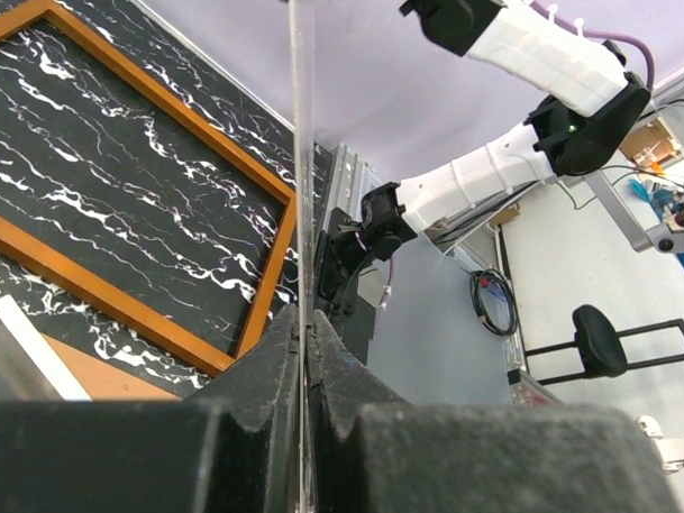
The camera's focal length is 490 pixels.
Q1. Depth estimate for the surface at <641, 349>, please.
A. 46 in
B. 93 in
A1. B

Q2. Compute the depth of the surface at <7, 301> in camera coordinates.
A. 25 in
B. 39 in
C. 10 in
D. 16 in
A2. D

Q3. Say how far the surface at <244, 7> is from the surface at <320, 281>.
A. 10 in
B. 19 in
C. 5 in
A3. B

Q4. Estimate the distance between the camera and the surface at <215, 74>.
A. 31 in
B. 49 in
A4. A

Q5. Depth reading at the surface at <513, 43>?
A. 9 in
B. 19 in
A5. B

